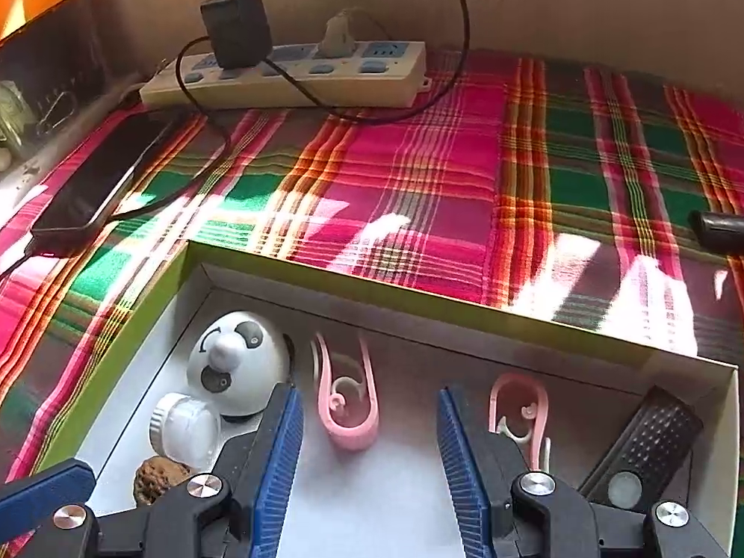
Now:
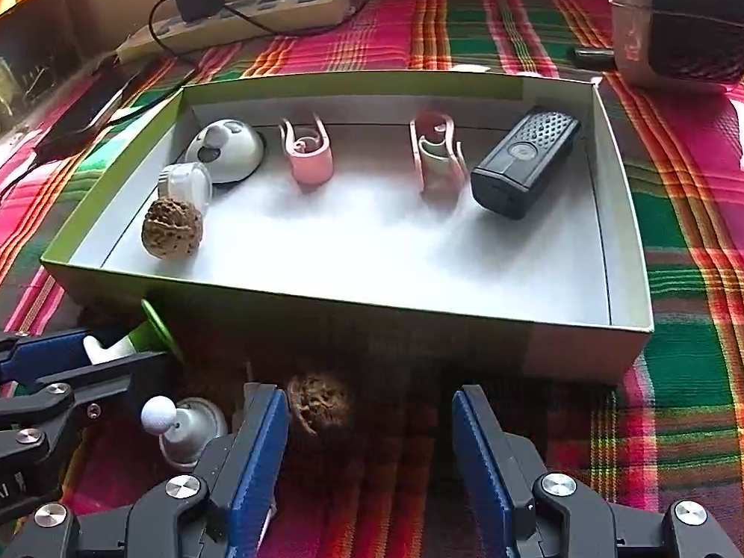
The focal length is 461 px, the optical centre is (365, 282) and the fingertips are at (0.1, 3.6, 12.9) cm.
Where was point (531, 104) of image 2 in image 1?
[649, 383]
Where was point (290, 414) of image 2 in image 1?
out of view
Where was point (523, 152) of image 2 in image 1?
[626, 492]
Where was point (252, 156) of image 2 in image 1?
[273, 376]
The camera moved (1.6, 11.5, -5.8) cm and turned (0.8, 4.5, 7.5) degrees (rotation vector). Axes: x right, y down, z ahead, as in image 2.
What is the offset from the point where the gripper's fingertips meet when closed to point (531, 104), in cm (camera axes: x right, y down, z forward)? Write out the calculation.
In image 1: (649, 383)
Lens distortion: too large to triangulate
Estimated depth ≈ 21.3 cm
Right of the camera ≈ 8.5 cm
Down from the camera ≈ -9.1 cm
Offset = (right, down, depth) - fingertips = (8.5, -9.1, 21.3) - (0.1, 3.6, 12.9) = (8.4, -12.7, 8.4) cm
Would closing now pinch that exact spot? no
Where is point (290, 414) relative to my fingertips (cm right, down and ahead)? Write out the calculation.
In image 1: out of view, so can't triangulate
Estimated depth ≈ 13.0 cm
Right of the camera ≈ -2.2 cm
Down from the camera ≈ 3.9 cm
Offset = (right, down, depth) - fingertips = (-2.2, 3.9, 13.0) - (0.1, 3.6, 12.9) = (-2.3, 0.3, 0.1) cm
Would closing now pinch that exact spot? maybe
